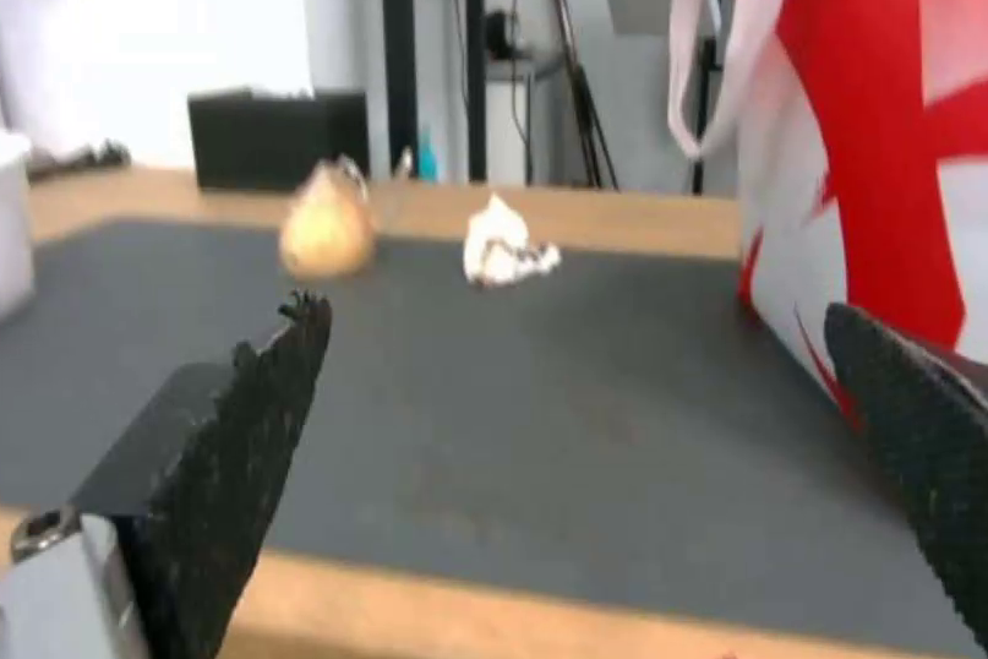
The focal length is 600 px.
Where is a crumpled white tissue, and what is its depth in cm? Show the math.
Pixel: (503, 245)
Opposite edges: (467, 224), (528, 277)
Size in the image = sqrt((528 - 467)**2 + (277 - 224)**2) = 81 px
Physical size ~ 7.3 cm
Distance from the camera = focal length * physical size / size in the image = 600 * 7.3 / 81 = 54.1 cm
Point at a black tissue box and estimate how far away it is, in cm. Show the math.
Pixel: (273, 139)
Opposite edges: (192, 140), (366, 140)
Size in the image = 366 - 192 = 174 px
Physical size ~ 22.5 cm
Distance from the camera = focal length * physical size / size in the image = 600 * 22.5 / 174 = 77.6 cm
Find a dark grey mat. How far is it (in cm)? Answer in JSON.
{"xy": [530, 417], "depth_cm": 37.3}
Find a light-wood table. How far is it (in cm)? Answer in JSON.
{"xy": [530, 625], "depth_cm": 25.3}
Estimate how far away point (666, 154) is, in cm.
297.8
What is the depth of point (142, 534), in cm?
7.1
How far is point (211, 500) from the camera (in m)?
0.08
